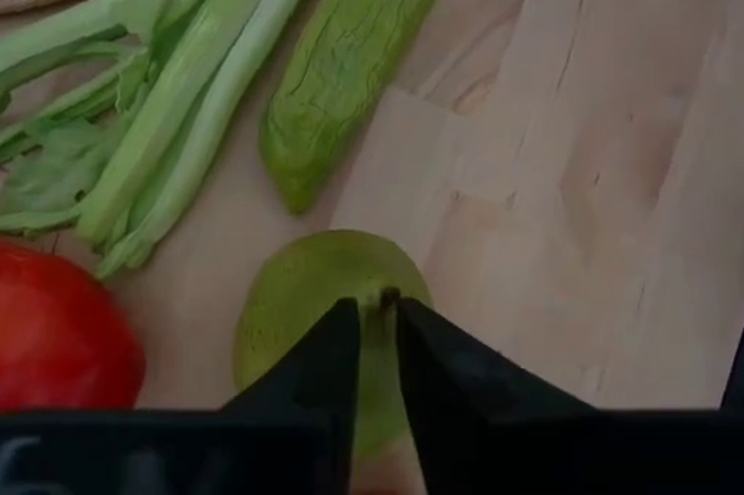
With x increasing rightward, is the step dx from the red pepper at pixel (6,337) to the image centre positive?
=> Yes
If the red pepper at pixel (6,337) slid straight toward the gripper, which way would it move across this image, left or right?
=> Right
